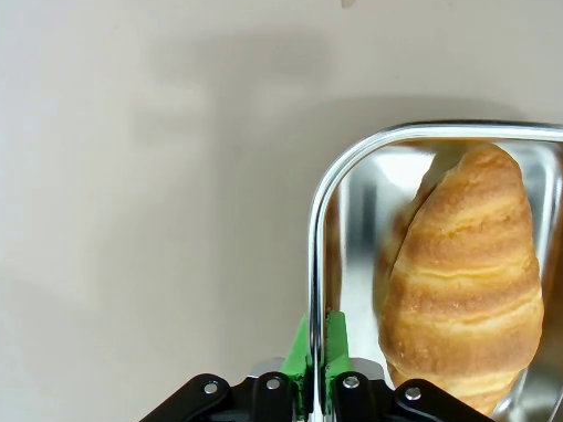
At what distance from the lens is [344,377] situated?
102 mm

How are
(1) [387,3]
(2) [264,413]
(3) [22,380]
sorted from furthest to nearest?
1. (3) [22,380]
2. (1) [387,3]
3. (2) [264,413]

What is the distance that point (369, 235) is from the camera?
18.1 cm

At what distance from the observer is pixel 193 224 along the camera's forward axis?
19.0 cm

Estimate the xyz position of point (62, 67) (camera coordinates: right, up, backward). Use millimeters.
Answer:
(-111, 73, -174)

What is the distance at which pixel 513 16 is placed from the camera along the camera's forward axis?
0.150 metres

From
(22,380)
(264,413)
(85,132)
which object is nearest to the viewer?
(264,413)

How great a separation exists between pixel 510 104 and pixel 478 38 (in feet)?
0.113

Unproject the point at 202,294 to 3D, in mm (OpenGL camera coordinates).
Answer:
(-41, -42, -200)

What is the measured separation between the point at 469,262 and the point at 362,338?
3.29 inches

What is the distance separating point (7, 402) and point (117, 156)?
9.47 inches

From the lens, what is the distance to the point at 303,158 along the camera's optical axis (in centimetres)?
17.8

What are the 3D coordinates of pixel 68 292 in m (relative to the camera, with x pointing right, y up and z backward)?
(-0.125, -0.046, -0.208)

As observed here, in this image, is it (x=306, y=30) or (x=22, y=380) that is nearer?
(x=306, y=30)

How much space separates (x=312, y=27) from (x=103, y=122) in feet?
0.353

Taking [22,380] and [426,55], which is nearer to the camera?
[426,55]

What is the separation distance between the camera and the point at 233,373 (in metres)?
0.212

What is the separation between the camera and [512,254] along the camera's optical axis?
0.133 meters

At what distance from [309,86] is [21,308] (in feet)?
0.717

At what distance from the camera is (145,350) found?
0.213 metres

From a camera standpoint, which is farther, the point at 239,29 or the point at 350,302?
the point at 350,302

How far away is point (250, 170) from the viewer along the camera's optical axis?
0.181m

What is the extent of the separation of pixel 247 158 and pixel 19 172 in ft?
0.432
